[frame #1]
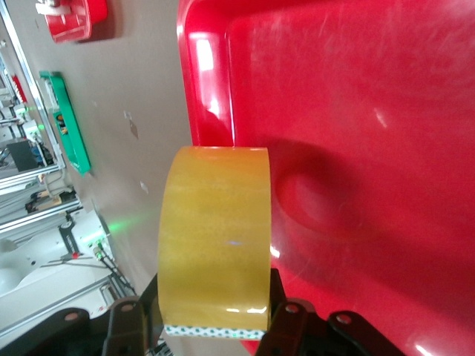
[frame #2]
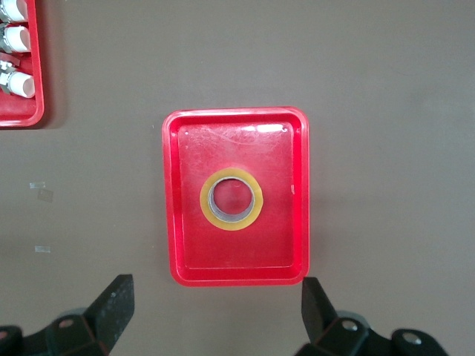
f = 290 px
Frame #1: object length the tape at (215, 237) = 90 millimetres
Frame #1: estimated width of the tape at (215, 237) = 47 millimetres
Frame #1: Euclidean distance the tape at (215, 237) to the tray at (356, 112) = 98 millimetres
